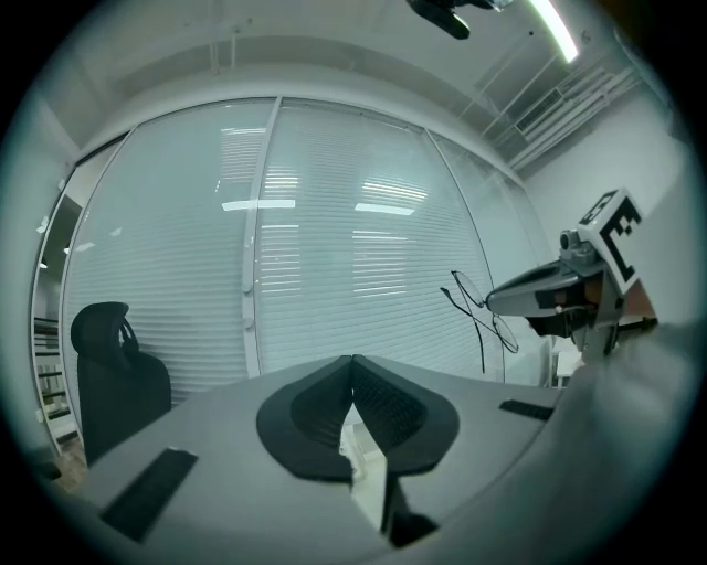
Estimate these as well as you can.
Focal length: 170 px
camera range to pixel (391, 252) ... 61.4 cm.
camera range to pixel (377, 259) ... 58.8 cm.
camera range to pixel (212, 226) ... 43.3 cm.
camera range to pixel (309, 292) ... 49.2 cm.
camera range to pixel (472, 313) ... 66.9 cm.
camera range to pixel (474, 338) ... 64.6 cm.
